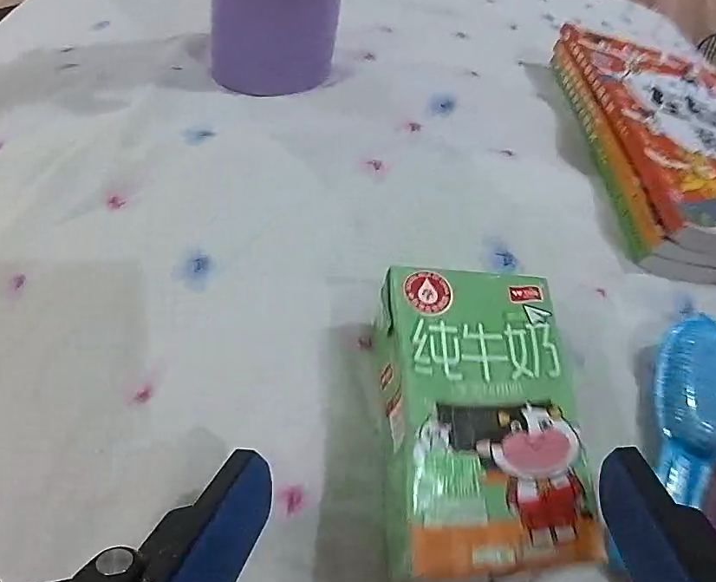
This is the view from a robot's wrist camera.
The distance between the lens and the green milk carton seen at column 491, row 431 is 0.120 meters.
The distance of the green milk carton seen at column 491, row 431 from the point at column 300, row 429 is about 0.054 meters.
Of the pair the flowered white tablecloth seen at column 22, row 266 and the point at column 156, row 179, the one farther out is the point at column 156, row 179.
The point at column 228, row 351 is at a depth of 0.157 meters.
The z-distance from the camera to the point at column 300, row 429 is 0.145 meters.
